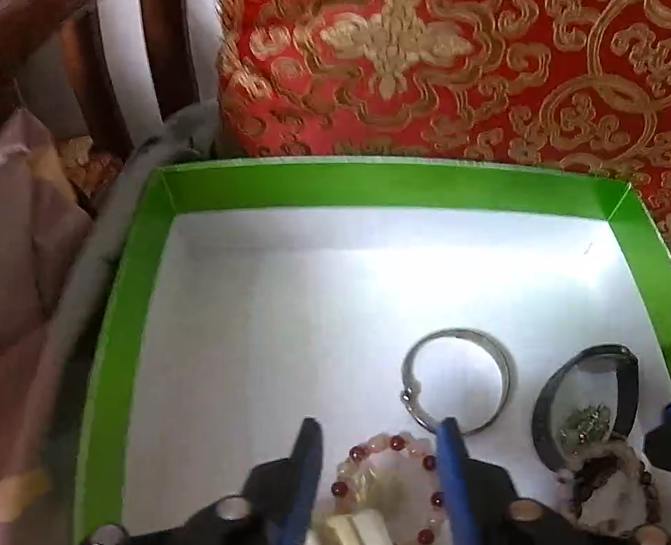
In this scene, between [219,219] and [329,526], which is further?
[219,219]

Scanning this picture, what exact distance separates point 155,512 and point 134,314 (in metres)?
0.091

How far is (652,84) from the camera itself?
0.474 feet

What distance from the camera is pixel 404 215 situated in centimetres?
23.8

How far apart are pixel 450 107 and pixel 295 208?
0.099 meters

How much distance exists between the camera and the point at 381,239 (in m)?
0.254

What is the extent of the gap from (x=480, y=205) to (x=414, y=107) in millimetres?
75

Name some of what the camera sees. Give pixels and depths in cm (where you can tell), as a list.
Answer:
- steel bangle [458, 391]
- green box [378, 182]: 22.0 cm
- black band [583, 401]

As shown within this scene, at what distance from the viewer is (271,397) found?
0.208 metres

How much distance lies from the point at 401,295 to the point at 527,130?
116mm

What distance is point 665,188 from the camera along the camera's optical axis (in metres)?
0.194

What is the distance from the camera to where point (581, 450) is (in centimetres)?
17.3

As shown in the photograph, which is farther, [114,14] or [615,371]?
[114,14]

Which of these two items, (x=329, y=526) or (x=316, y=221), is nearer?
(x=329, y=526)

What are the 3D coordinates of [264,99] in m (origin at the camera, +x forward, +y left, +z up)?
(0.207, 0.038, 0.090)

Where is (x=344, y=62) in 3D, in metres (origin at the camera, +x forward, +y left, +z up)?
(0.173, -0.002, 0.094)

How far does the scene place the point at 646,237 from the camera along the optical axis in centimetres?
19.5

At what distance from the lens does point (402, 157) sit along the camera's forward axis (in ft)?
0.681
